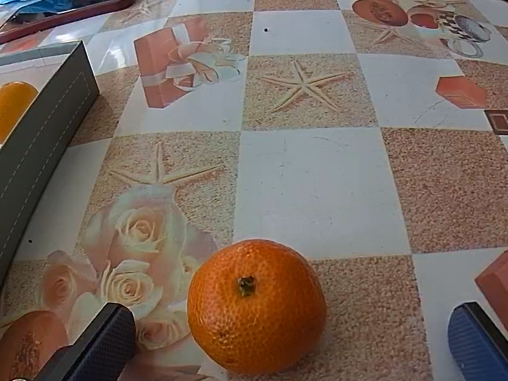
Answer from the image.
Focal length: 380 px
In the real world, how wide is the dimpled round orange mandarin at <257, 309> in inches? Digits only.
1.4

